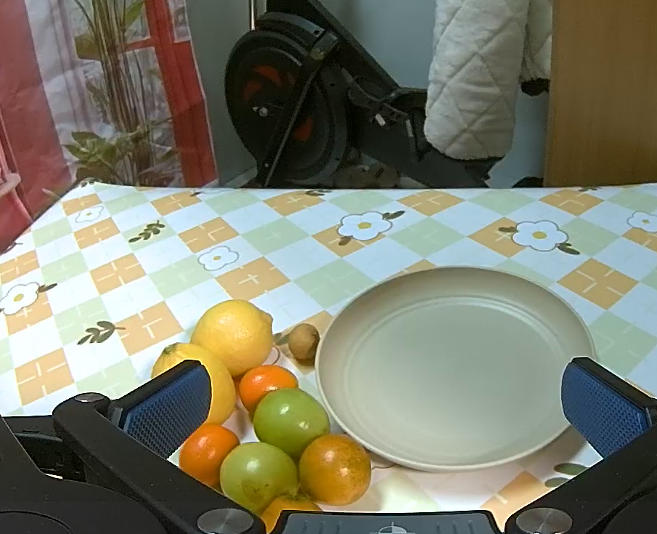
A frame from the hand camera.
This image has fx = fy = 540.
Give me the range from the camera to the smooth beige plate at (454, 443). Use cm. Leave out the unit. 33.6
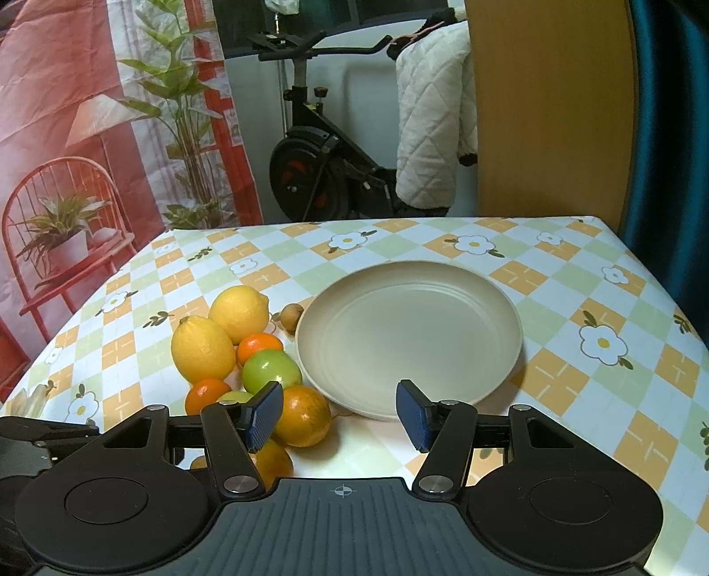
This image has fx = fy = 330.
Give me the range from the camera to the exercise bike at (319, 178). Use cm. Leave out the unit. 126.7
